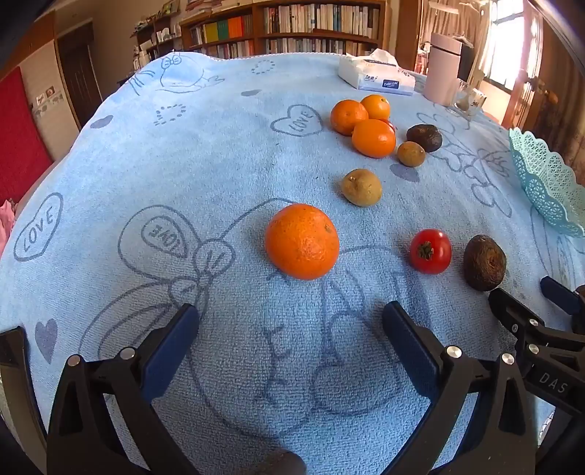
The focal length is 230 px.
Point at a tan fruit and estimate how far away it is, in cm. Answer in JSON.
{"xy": [360, 185], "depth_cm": 13.9}
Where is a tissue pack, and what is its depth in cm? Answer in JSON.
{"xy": [378, 73], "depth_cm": 28.1}
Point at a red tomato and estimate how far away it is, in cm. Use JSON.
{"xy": [429, 246], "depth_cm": 10.9}
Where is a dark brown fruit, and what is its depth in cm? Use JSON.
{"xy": [427, 136], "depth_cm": 18.7}
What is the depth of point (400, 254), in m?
0.129
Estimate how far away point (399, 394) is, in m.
0.080
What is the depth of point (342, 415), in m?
0.077
